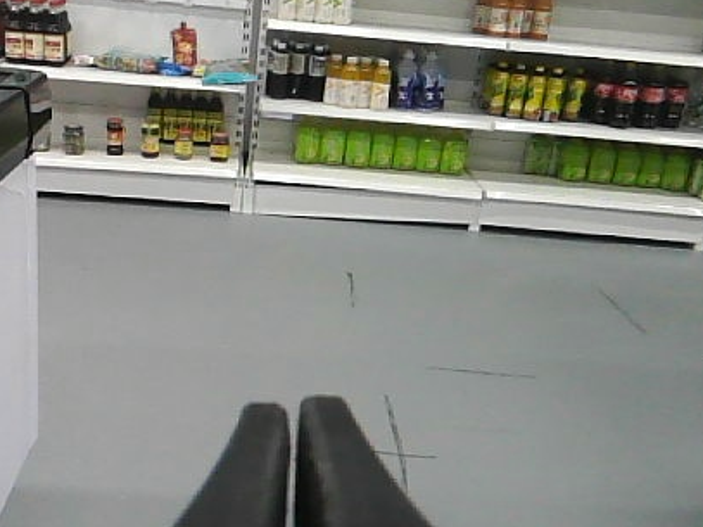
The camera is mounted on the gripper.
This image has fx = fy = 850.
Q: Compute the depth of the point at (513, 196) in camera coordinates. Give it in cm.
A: About 331.2 cm from the camera.
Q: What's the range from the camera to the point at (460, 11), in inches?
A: About 135.4 in.
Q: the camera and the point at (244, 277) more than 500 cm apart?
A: no
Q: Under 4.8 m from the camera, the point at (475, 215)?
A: yes
